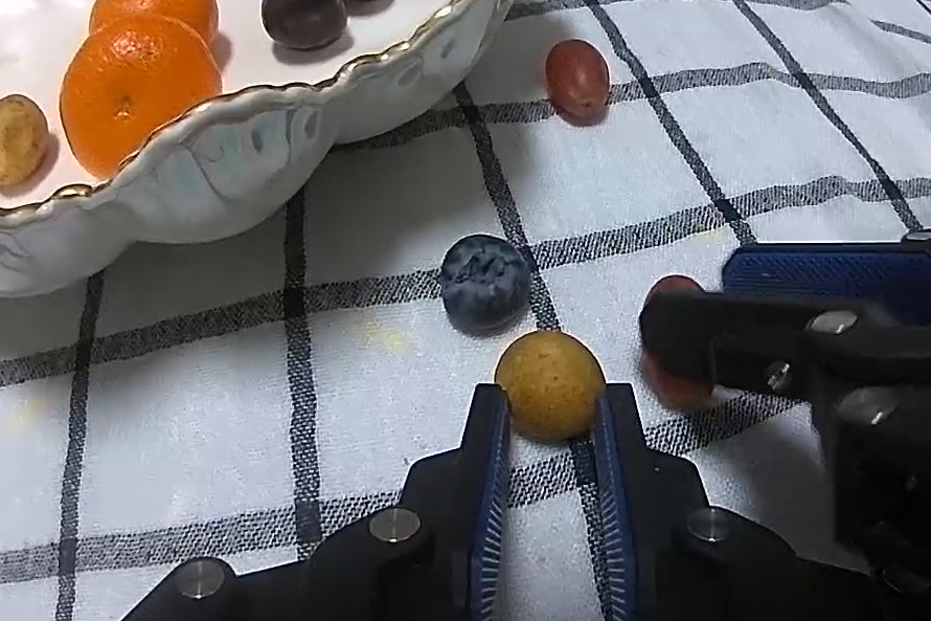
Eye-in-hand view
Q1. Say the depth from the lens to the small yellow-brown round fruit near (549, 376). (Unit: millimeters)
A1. Roughly 122 millimeters

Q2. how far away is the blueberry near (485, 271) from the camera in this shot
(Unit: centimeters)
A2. Roughly 14.3 centimeters

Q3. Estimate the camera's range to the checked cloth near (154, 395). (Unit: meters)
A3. Roughly 0.129 meters

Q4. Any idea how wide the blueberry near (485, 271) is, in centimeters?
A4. Roughly 2.0 centimeters

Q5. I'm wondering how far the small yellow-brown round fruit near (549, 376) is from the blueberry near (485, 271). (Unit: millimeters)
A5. Roughly 32 millimeters

